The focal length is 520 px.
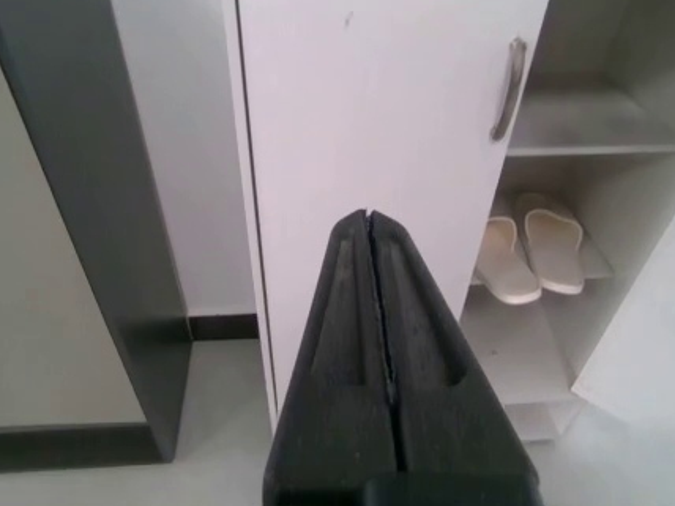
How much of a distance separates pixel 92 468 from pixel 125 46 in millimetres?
683

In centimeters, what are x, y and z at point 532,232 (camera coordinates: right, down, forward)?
(28.4, -3.1, 77.9)

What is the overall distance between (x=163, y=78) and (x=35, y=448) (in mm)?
645

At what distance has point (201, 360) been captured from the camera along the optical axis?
3.406ft

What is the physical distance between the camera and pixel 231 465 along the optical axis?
900 millimetres

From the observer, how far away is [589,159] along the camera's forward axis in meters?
0.800

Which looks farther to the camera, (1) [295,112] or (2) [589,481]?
(2) [589,481]

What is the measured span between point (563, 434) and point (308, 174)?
2.447 ft

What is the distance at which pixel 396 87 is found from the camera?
45.1 centimetres

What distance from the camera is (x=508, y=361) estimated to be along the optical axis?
0.892 meters

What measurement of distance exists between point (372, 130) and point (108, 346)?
0.428 meters

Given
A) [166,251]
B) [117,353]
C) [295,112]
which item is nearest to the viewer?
[295,112]

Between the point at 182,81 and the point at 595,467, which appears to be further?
the point at 595,467

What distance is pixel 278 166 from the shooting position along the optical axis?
19.37 inches

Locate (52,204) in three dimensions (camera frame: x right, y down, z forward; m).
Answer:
(-0.275, -0.047, 0.497)

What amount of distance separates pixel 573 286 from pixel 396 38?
0.448m

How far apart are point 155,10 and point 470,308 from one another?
0.691 m

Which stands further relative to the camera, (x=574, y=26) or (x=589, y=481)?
(x=589, y=481)

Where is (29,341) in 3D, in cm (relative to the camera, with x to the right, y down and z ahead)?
(-37.9, 10.8, 63.4)

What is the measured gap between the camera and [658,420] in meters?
0.771

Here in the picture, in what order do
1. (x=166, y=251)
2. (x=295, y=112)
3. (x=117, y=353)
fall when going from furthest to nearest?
(x=166, y=251), (x=117, y=353), (x=295, y=112)

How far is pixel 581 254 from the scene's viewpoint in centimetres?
77.4

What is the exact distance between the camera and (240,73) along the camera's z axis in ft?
1.390
